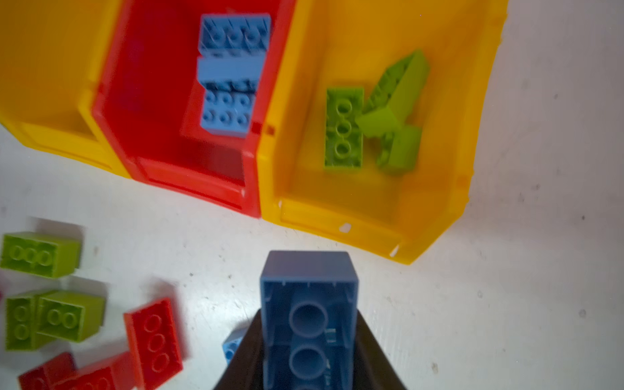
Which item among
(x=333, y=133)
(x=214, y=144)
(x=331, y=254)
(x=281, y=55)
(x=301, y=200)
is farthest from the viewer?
(x=214, y=144)

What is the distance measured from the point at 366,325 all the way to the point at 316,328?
0.020m

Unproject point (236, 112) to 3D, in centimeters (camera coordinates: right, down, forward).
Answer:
(-6.7, -6.8, 19.4)

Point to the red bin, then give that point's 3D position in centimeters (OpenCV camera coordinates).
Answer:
(189, 187), at (-10.2, -0.6, 18.4)

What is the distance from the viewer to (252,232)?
216 millimetres

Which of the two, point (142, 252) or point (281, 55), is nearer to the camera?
point (281, 55)

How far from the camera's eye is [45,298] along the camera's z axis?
207 millimetres

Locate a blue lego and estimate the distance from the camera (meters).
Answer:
(308, 306), 0.080 meters

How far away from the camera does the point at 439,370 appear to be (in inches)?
7.85

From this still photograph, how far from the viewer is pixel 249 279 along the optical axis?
8.45 inches

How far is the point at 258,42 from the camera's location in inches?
7.61

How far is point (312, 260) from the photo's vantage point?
8.3cm

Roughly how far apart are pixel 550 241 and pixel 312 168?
0.684ft

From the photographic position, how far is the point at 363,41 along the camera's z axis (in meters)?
0.201

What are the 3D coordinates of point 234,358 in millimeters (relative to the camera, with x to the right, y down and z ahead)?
(-23, 45, 67)

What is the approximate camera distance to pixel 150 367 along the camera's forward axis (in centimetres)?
19.3

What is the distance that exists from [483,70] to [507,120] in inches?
4.01

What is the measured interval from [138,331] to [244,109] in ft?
0.663

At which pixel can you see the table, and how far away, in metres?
(517, 306), 0.197 metres

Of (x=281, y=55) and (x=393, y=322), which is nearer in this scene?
(x=281, y=55)
